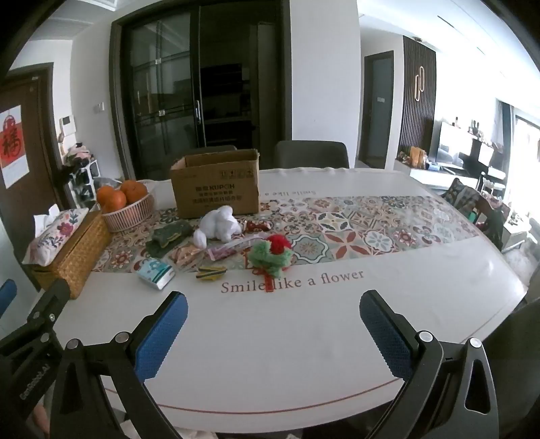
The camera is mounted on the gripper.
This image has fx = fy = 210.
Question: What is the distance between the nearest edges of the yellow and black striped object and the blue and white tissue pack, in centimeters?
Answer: 5.6

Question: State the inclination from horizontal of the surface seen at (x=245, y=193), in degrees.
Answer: 90

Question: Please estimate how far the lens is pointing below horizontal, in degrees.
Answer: 32

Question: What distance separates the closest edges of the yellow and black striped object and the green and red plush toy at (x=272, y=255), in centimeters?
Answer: 4.7

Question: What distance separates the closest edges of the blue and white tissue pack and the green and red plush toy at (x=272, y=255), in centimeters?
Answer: 15.2

